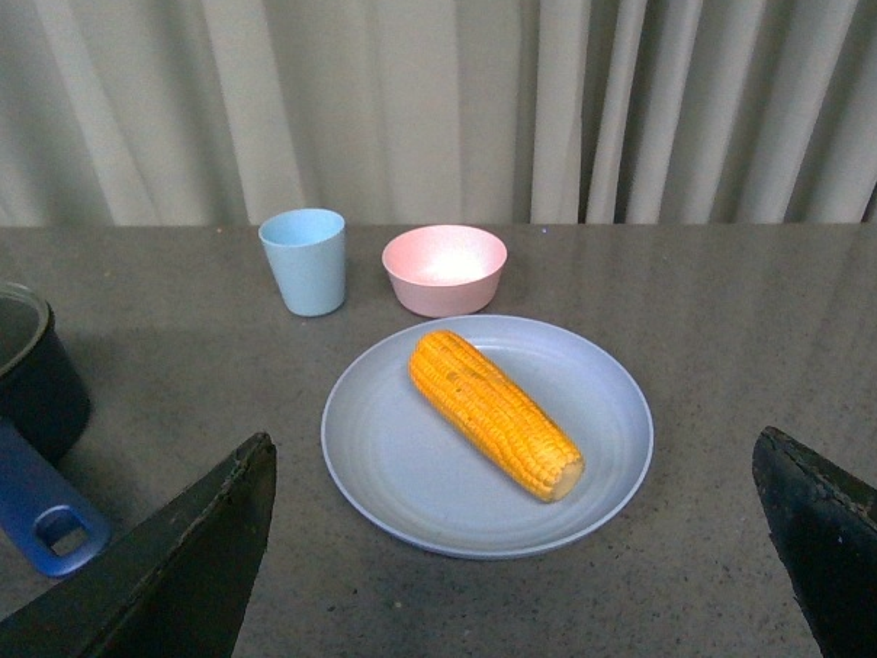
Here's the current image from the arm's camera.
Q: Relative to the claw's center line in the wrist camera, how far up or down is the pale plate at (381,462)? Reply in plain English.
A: Around 20.9 centimeters down, I think.
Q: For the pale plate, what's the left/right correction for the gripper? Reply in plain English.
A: About 6.5 centimeters left, I think.
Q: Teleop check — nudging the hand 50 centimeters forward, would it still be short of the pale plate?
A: no
